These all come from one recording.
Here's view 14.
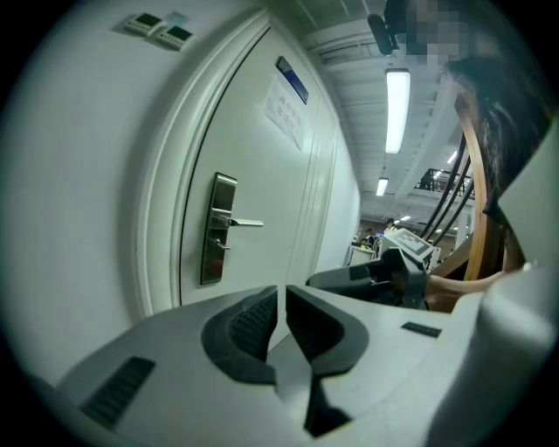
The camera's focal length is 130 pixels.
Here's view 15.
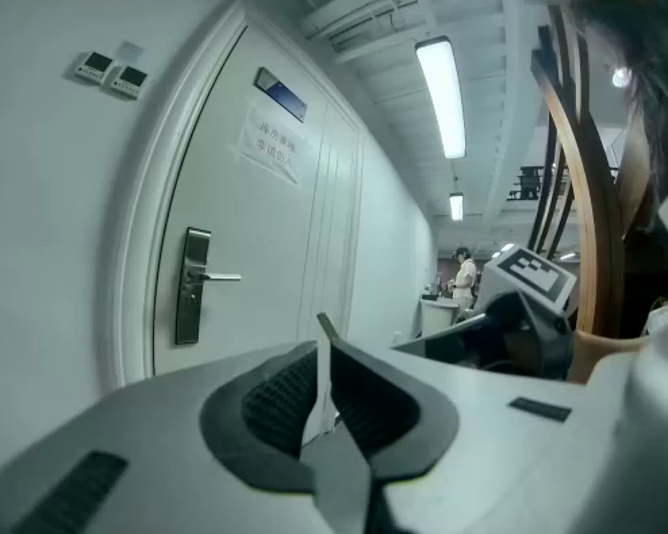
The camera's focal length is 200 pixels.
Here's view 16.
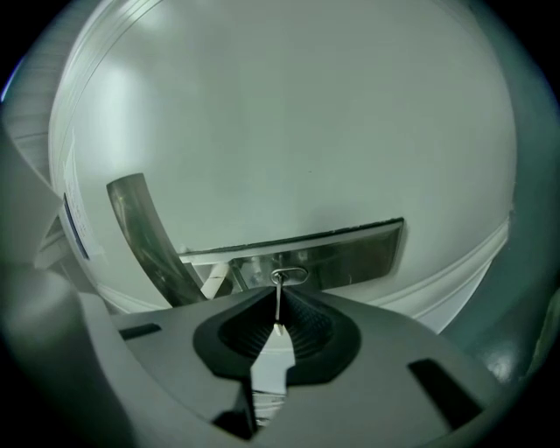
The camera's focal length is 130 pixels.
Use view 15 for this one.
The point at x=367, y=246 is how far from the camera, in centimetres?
139.1 cm

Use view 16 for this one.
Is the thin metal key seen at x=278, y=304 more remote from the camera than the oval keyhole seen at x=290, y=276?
nope

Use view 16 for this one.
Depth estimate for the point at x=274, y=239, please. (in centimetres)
12.1 cm

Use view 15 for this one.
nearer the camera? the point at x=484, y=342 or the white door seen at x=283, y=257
the point at x=484, y=342

